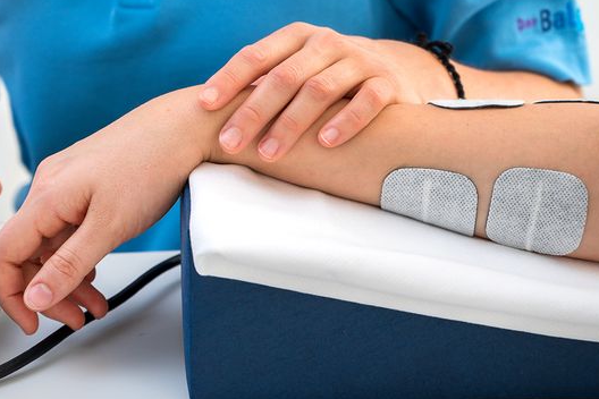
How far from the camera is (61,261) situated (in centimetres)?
58

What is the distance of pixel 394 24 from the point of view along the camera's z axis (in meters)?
1.01

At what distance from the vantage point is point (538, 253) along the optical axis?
23.1 inches

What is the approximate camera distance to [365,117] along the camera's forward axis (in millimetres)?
615

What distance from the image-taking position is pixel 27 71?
0.94 metres

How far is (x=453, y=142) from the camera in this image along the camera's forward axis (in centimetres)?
60

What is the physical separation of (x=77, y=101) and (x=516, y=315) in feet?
1.86

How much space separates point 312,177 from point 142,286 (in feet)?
0.54

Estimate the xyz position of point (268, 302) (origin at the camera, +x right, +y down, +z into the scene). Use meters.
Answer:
(-0.02, 0.06, 0.53)

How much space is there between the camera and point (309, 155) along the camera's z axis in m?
0.62

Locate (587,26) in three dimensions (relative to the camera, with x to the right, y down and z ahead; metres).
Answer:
(0.62, -0.37, 2.02)

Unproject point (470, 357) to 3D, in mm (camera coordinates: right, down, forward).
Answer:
(99, 92, 555)

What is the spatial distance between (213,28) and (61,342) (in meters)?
0.39

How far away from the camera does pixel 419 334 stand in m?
0.55

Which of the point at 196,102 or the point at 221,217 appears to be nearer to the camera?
the point at 221,217

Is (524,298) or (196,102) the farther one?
(196,102)

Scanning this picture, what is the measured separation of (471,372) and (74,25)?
55cm

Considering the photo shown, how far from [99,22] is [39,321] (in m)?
0.38

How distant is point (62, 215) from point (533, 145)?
30cm

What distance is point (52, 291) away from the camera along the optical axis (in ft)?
1.91
